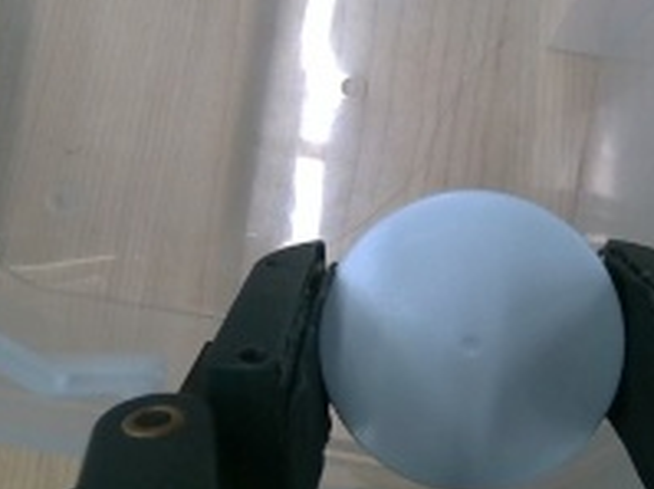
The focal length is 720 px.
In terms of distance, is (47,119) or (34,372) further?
(47,119)

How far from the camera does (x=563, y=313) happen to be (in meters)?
0.078

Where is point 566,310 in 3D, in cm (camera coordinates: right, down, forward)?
(2.7, 0.7, 7.8)

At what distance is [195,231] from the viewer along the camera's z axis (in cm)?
21.1

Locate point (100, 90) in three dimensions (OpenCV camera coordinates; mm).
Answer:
(-65, -45, 214)

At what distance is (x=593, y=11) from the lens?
0.638 feet

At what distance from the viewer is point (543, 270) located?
7.8 cm

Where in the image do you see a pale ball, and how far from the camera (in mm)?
[468,342], 77 mm

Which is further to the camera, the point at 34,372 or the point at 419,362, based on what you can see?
the point at 34,372

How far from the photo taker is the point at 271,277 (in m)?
0.093

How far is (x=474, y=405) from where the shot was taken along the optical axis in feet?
0.252

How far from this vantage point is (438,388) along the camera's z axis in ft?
0.254

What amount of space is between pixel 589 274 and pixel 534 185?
0.407 feet

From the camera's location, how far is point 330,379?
85 millimetres

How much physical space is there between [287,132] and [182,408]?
0.144 metres

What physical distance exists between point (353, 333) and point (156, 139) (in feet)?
0.477

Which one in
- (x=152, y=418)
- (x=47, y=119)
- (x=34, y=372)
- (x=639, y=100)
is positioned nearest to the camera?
(x=152, y=418)

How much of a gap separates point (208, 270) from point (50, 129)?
0.203ft
